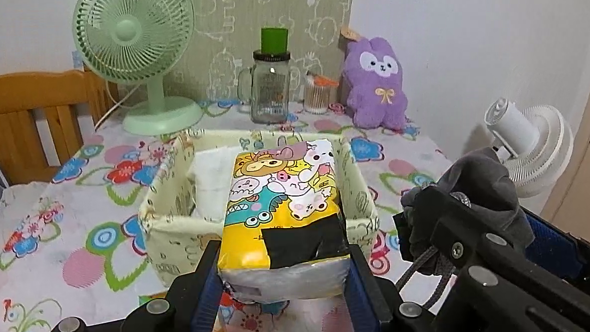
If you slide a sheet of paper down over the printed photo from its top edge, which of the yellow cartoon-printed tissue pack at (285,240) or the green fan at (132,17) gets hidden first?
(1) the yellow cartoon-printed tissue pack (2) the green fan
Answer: 2
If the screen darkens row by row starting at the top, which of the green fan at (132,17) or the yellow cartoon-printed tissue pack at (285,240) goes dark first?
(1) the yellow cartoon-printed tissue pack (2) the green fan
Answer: 2
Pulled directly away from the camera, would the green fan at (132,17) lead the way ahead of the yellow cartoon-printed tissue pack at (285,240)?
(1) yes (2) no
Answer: 1
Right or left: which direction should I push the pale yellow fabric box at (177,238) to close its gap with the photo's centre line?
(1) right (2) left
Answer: 1
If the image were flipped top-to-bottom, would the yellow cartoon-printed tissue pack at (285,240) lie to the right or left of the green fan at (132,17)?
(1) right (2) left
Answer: 1
